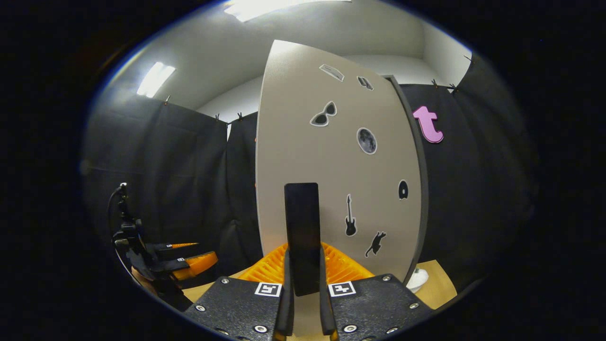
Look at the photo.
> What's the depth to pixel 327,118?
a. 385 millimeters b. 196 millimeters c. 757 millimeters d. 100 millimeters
b
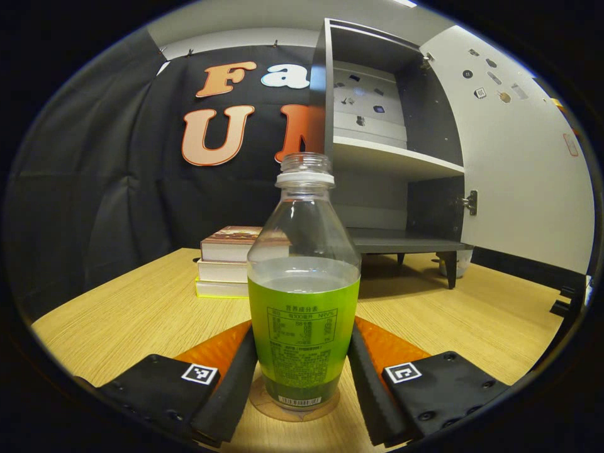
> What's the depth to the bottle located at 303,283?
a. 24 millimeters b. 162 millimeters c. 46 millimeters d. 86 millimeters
d
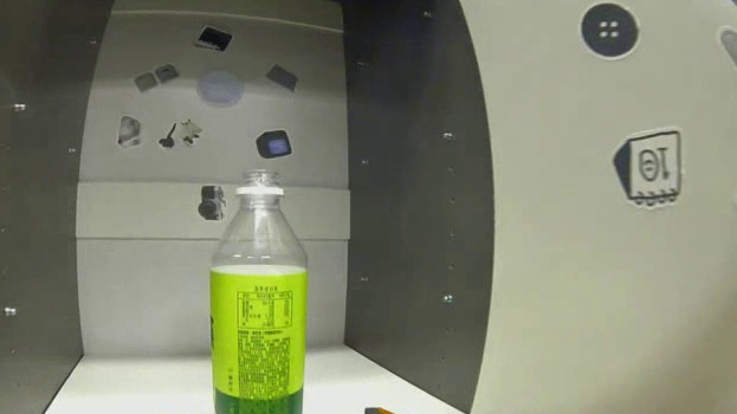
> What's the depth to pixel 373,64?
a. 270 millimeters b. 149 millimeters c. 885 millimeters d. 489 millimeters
d
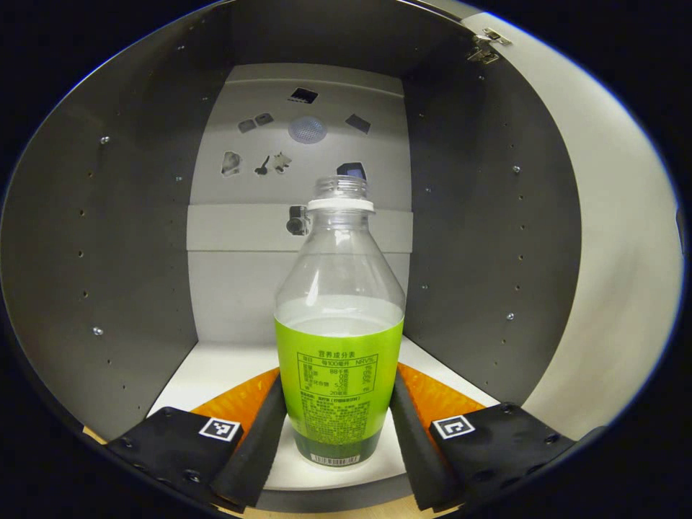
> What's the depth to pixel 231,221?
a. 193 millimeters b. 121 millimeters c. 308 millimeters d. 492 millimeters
c
